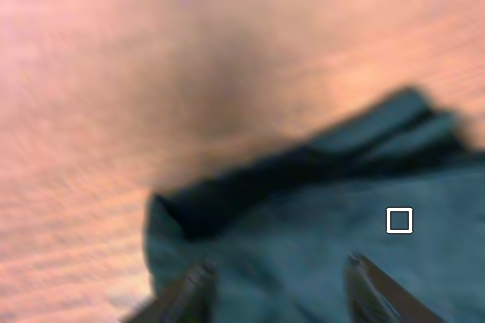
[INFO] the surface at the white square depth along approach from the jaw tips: 7.3 centimetres
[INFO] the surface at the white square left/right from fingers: 7.0 centimetres to the right
